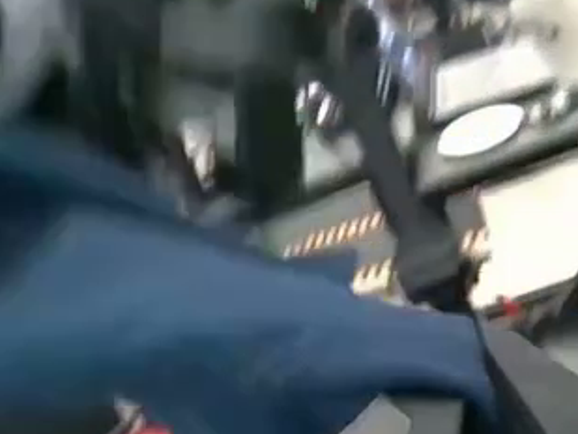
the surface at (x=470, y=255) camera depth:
68 centimeters
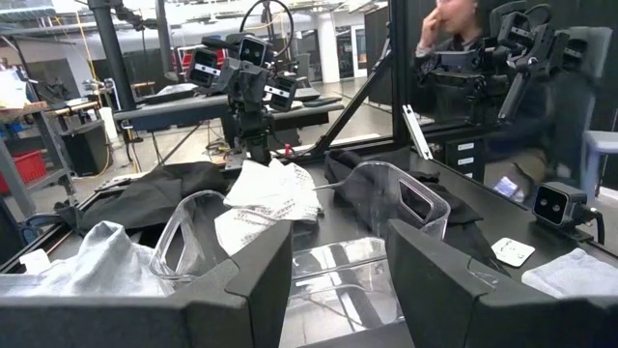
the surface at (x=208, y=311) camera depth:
4 centimeters
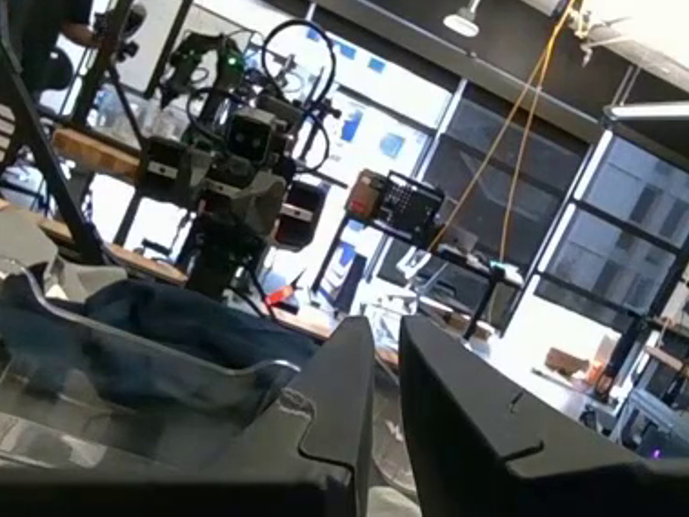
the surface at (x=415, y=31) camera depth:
456 centimeters
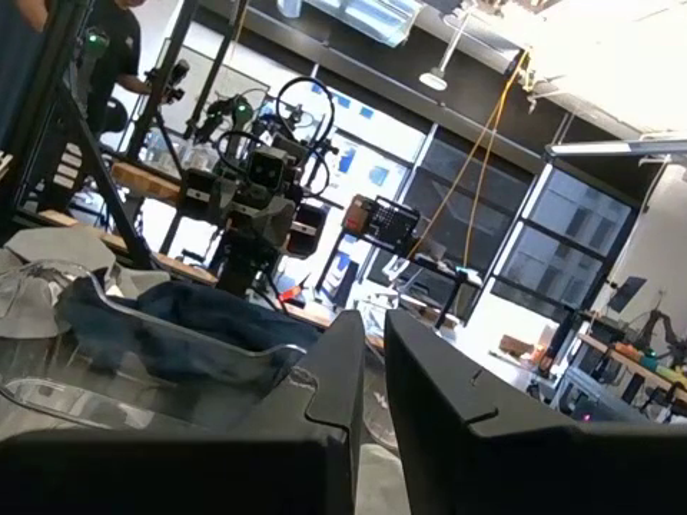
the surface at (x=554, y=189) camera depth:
488 centimeters
